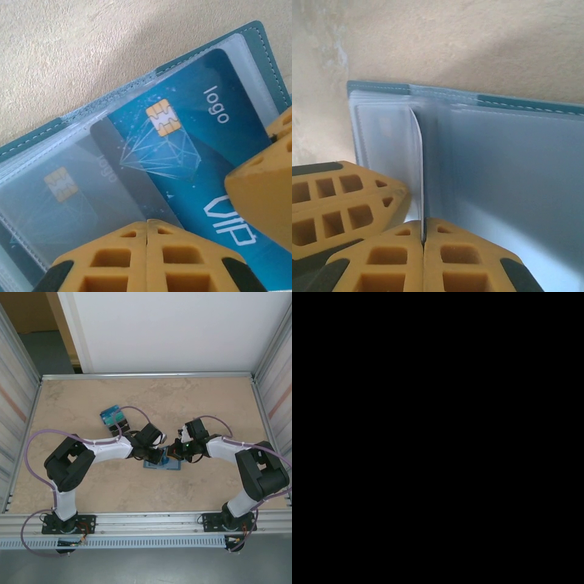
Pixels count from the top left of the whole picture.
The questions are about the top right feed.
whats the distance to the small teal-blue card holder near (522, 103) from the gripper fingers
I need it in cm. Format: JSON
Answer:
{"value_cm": 6.0}
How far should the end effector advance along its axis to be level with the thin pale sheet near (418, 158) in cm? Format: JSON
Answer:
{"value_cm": 4.0}
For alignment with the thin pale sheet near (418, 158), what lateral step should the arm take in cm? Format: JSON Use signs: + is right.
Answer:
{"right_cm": -0.4}
